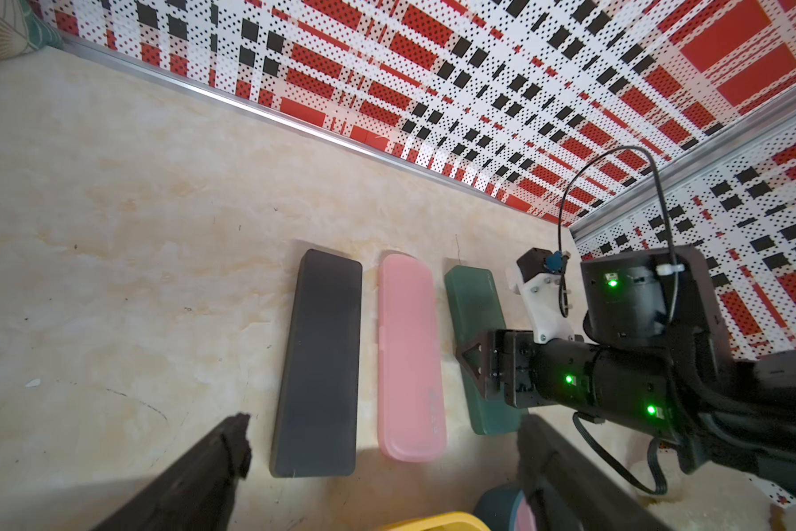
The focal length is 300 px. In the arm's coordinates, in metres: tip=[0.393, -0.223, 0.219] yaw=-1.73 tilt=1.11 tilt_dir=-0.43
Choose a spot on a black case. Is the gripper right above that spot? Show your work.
Black case: pixel (318, 396)
Going straight down, the gripper lands at: (267, 453)
Offset right in the image ≈ 0.033 m
Offset up in the image ≈ 0.041 m
Image right, in the arm's axes = (cos(yaw), sin(yaw)) = (cos(-1.73), sin(-1.73)) = (-0.159, -0.987)
Image up, in the arm's axes = (-sin(yaw), cos(yaw)) = (0.987, -0.159)
Move = offset right × image right + offset up × image up = 0.033 × (-0.159, -0.987) + 0.041 × (0.987, -0.159) = (0.035, -0.039) m
Target = tip + move = (0.393, -0.223) + (0.035, -0.039) = (0.428, -0.262) m
Distance to move = √(0.035² + (-0.039)²) = 0.052 m
Lined up (within 0.02 m)? 0.052 ≥ 0.02, so no
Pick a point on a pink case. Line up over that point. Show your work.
Pink case: pixel (413, 424)
Going straight down, the gripper lands at: (267, 453)
Offset right in the image ≈ 0.137 m
Offset up in the image ≈ 0.025 m
Image right, in the arm's axes = (cos(yaw), sin(yaw)) = (cos(-1.73), sin(-1.73)) = (-0.159, -0.987)
Image up, in the arm's axes = (-sin(yaw), cos(yaw)) = (0.987, -0.159)
Move = offset right × image right + offset up × image up = 0.137 × (-0.159, -0.987) + 0.025 × (0.987, -0.159) = (0.003, -0.139) m
Target = tip + move = (0.393, -0.223) + (0.003, -0.139) = (0.396, -0.362) m
Distance to move = √(0.003² + (-0.139)²) = 0.139 m
Lined up before the move (within 0.02 m)? 0.139 ≥ 0.02, so no
